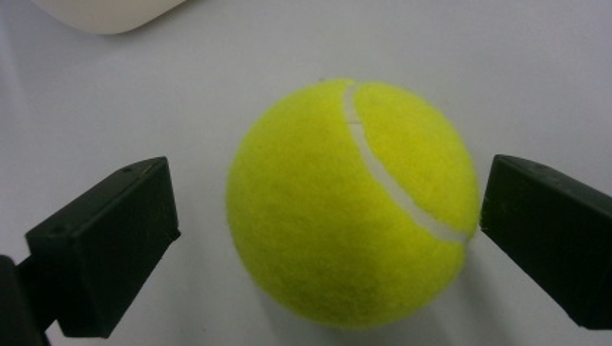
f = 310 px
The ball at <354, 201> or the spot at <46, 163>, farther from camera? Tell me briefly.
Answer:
the spot at <46, 163>
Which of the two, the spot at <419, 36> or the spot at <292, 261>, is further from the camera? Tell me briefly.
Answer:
Farther: the spot at <419, 36>
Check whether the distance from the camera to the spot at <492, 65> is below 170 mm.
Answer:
yes
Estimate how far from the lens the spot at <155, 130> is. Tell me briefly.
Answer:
Estimated at 138 mm.
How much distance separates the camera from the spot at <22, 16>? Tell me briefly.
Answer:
Roughly 164 mm.
